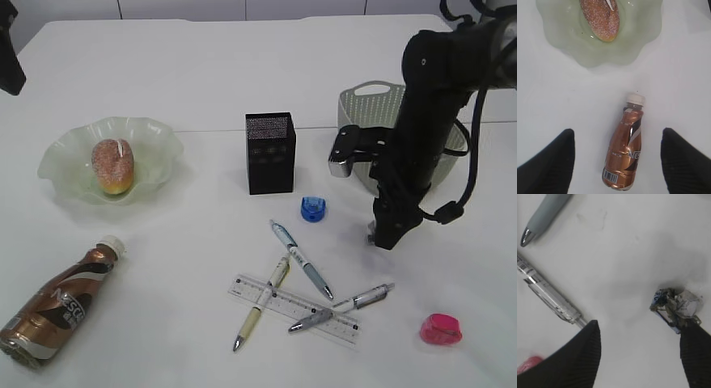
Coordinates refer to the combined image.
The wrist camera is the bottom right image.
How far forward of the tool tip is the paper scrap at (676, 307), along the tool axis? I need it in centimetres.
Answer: 2.2 cm.
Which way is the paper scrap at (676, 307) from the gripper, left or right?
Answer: Right.
